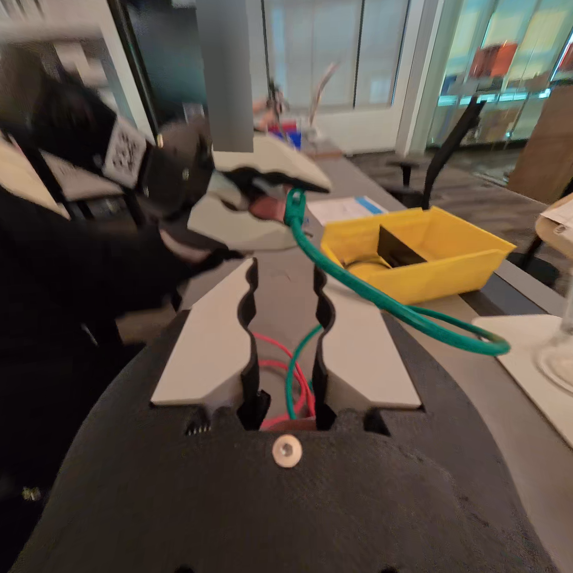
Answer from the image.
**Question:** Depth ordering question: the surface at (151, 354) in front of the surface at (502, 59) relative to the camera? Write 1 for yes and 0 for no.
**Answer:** 1

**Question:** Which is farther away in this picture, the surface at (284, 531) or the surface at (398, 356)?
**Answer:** surface at (398, 356)

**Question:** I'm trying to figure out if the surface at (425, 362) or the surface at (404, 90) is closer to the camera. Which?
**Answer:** surface at (425, 362)

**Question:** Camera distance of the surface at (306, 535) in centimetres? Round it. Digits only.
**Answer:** 4

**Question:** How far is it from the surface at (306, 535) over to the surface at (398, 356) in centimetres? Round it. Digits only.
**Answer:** 5

